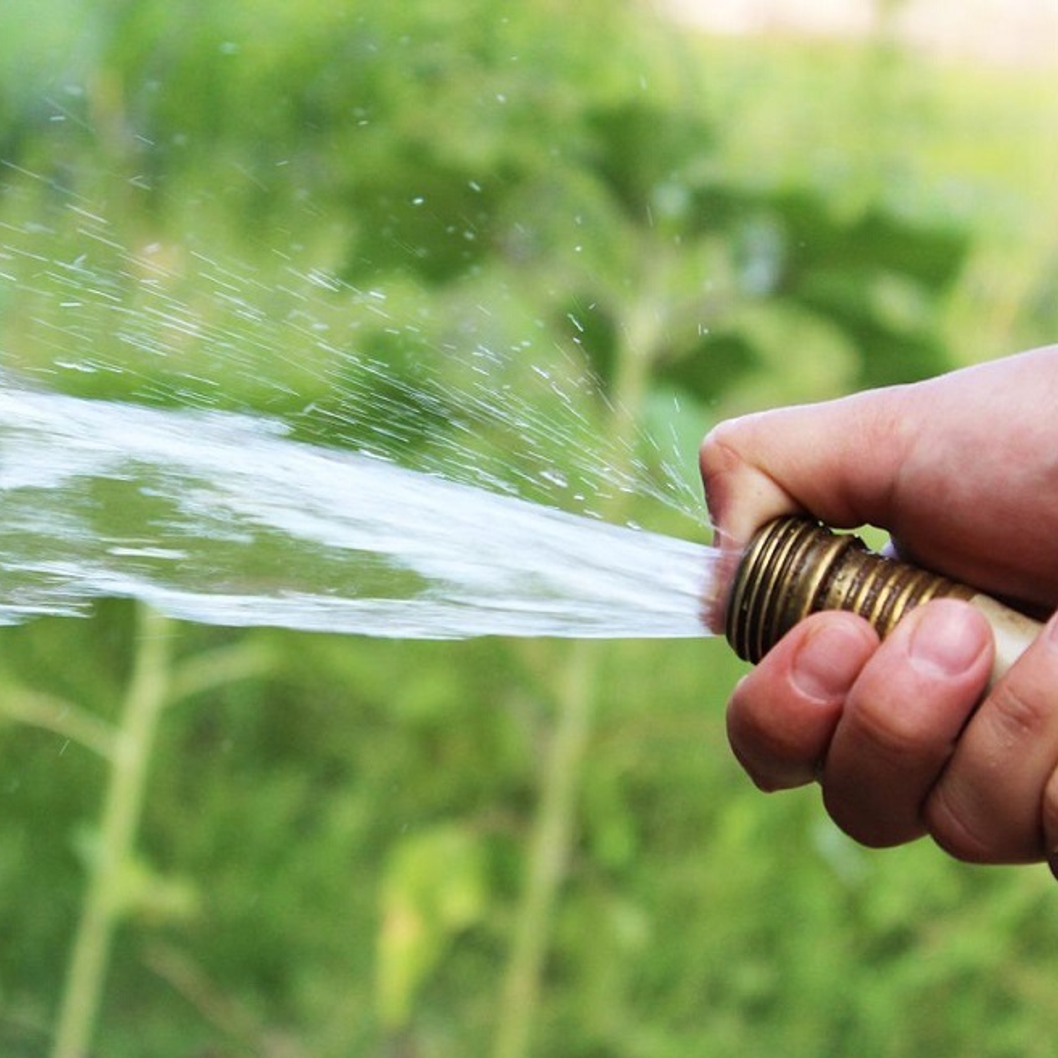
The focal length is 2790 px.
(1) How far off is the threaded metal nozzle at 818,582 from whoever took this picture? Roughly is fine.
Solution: Around 510 mm
